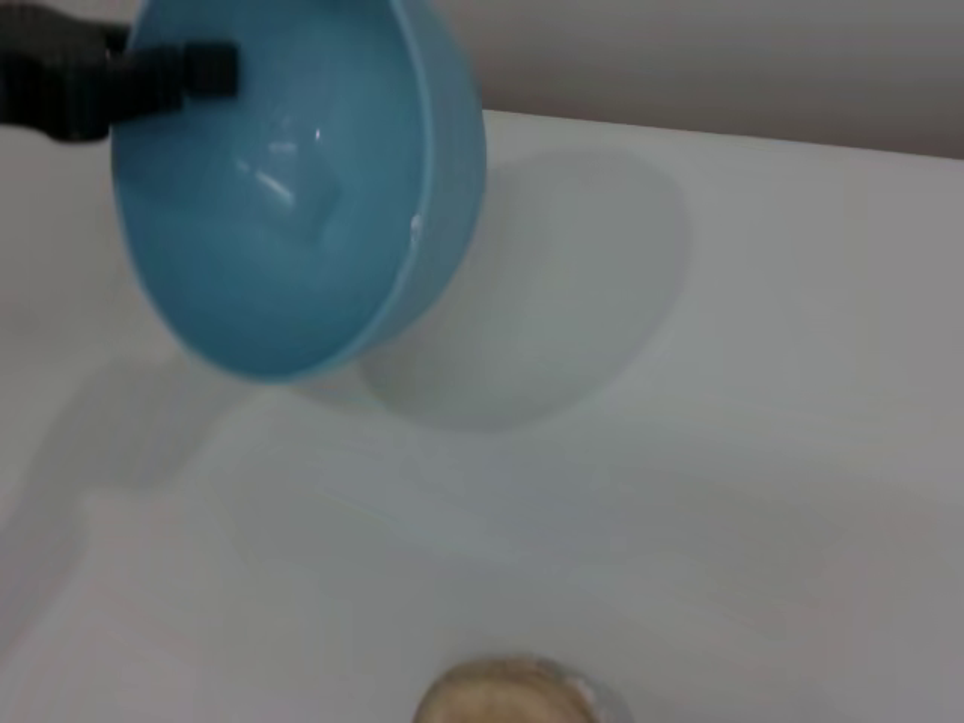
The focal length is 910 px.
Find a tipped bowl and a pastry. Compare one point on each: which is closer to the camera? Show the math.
Tipped bowl: at (302, 196), depth ~ 33.0 cm
Pastry: at (506, 692), depth ~ 28.7 cm
Comparison: 28.7 < 33.0
Closer to the camera: pastry
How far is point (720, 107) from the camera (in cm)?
44.3
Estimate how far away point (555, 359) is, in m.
0.384
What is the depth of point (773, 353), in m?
0.347
